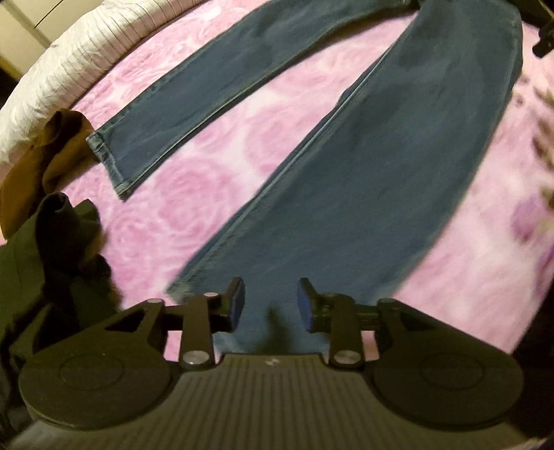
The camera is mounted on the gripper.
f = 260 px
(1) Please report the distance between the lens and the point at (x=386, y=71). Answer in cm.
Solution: 25.1 cm.
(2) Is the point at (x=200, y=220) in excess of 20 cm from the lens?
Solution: Yes.
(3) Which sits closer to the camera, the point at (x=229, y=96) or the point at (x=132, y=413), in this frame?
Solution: The point at (x=132, y=413).
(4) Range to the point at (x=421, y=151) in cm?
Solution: 22.4 cm.
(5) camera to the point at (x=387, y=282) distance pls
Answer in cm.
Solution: 20.7 cm.
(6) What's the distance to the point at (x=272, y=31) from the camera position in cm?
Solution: 32.8 cm.
